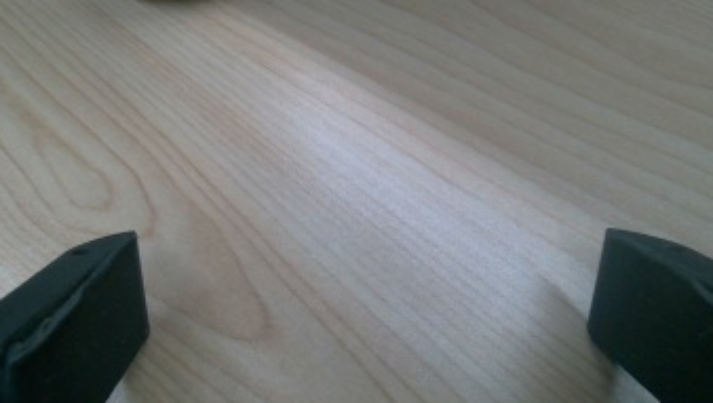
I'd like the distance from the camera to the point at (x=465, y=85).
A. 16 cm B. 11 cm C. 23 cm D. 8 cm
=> D
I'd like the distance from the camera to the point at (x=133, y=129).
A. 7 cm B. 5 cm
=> A
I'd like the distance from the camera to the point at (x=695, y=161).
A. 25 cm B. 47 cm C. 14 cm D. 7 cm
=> D
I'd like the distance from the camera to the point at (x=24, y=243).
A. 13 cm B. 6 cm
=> B
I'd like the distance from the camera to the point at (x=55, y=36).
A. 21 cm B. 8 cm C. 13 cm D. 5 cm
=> B
